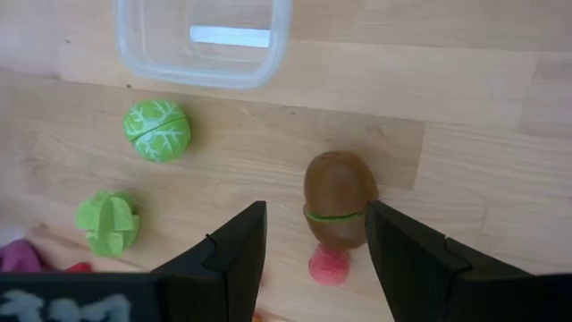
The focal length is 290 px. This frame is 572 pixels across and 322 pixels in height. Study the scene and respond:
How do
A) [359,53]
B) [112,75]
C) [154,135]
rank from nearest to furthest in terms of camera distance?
1. [359,53]
2. [154,135]
3. [112,75]

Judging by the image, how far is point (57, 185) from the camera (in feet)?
1.093

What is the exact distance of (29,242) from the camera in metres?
0.372

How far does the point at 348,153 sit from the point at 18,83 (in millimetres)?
375

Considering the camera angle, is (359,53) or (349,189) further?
(359,53)

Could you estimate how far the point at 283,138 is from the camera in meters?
0.225

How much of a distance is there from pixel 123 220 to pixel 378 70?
25.2 cm

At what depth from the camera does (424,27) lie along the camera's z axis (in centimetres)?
17.7

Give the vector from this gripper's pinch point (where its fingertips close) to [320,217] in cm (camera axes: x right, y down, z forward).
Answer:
(1.0, 1.6, 7.3)

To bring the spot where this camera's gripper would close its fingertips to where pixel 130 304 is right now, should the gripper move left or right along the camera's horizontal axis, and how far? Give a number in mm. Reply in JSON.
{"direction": "left", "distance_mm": 30}

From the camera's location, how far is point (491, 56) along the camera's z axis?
0.553 feet

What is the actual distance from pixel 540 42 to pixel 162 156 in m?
0.257

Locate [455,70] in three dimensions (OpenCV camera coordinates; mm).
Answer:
(103, -57, 176)

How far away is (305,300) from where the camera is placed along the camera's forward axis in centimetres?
25.0

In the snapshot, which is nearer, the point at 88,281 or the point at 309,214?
the point at 88,281

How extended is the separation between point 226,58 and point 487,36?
0.575ft

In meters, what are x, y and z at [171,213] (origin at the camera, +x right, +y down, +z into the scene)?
(-0.114, 0.049, 0.282)

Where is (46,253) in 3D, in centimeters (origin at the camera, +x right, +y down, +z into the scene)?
(-30.9, 11.6, 36.7)

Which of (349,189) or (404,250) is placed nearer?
(404,250)

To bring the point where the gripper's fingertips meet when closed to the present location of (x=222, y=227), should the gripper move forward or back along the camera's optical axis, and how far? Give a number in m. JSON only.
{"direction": "back", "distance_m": 0.028}

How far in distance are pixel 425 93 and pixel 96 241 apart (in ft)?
0.975

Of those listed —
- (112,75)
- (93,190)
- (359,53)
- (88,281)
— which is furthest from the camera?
(93,190)

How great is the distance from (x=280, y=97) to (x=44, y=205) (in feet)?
1.102

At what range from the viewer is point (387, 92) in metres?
0.192

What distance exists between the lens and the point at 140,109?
0.220m

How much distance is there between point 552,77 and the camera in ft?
0.528

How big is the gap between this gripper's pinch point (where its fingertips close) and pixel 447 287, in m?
0.056
